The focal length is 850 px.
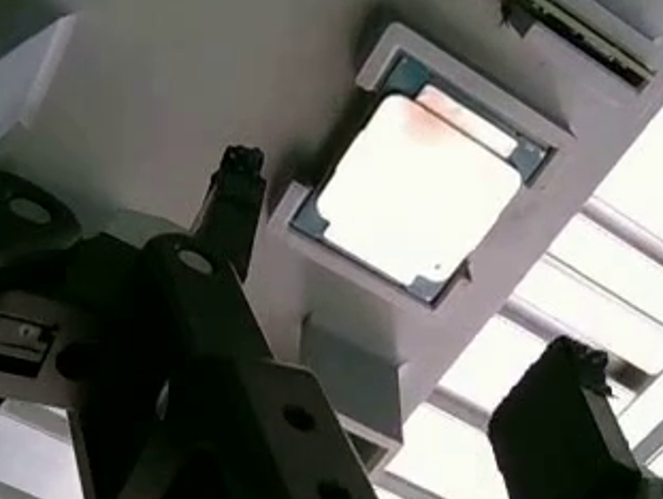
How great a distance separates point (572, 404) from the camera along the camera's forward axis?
0.447ft

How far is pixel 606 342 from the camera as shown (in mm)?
269

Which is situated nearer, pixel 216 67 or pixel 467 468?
pixel 216 67

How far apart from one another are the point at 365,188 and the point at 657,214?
0.09 meters

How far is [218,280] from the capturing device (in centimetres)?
11.0

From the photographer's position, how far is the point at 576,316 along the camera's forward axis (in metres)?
0.27

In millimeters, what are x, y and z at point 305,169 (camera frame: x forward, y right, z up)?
(238, -7, 22)

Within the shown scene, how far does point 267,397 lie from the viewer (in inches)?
3.40

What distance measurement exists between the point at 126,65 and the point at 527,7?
0.10 meters

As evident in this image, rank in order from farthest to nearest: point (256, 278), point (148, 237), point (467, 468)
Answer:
1. point (467, 468)
2. point (256, 278)
3. point (148, 237)

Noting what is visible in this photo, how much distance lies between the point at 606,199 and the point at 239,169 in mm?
139

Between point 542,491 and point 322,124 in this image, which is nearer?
point 542,491

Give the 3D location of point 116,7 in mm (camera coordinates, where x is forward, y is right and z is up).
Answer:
(220, -54, 60)

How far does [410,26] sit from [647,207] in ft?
0.29

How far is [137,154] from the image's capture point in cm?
23.7

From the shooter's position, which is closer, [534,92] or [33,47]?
[33,47]

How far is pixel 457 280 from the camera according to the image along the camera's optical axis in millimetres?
238

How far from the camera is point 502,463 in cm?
14.3

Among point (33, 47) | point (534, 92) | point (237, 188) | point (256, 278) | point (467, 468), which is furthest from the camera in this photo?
point (467, 468)

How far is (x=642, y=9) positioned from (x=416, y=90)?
6.0cm

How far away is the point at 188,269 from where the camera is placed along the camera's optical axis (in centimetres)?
10.9

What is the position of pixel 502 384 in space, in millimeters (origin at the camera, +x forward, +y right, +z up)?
(277, 56, -45)

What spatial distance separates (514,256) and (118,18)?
4.95 inches
